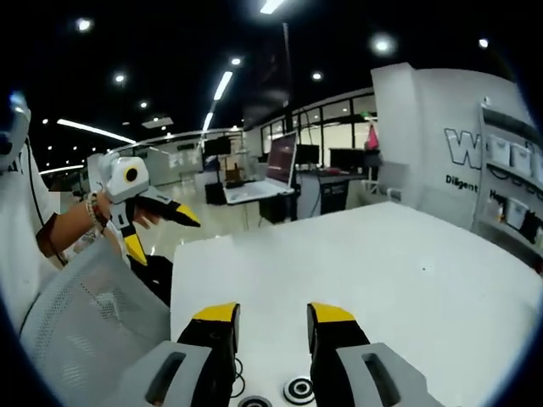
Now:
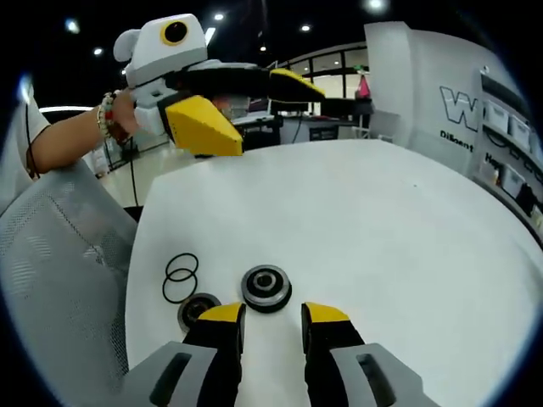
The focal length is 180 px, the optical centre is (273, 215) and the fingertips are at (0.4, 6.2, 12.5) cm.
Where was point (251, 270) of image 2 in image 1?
[290, 380]
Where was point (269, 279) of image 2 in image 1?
[304, 387]
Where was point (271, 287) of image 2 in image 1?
[307, 392]
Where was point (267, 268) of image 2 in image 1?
[303, 378]
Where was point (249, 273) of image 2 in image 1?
[289, 382]
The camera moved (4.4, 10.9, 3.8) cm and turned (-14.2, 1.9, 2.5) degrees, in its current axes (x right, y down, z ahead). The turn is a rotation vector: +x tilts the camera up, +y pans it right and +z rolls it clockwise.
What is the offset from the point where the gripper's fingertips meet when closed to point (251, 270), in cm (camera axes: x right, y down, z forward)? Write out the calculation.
In image 1: (290, 380)
Lens distortion: too large to triangulate
Depth by eye ≈ 15.8 cm
Right of the camera ≈ -2.0 cm
Down from the camera ≈ 5.1 cm
From the fingertips = (right, down, depth) − fingertips = (-2.0, 5.1, 15.8) − (0.4, 6.2, 12.5) = (-2.4, -1.1, 3.3) cm
Is that point where the fingertips would close? no
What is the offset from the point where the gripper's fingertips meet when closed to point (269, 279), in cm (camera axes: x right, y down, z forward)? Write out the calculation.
In image 1: (304, 387)
Lens distortion: too large to triangulate
Depth by eye ≈ 14.8 cm
Right of the camera ≈ -0.4 cm
Down from the camera ≈ 5.5 cm
From the fingertips = (right, down, depth) − fingertips = (-0.4, 5.5, 14.8) − (0.4, 6.2, 12.5) = (-0.8, -0.7, 2.3) cm
Is that point where the fingertips would close? no
